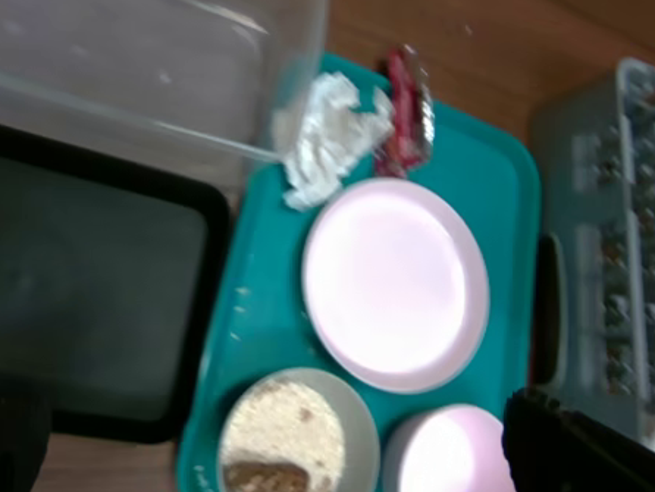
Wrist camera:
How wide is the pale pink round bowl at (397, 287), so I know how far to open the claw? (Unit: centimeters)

18.8 centimeters

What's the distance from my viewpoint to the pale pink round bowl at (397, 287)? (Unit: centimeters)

43.4 centimeters

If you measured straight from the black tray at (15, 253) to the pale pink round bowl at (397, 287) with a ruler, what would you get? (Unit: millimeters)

312 millimeters

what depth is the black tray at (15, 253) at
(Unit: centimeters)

33.7 centimeters

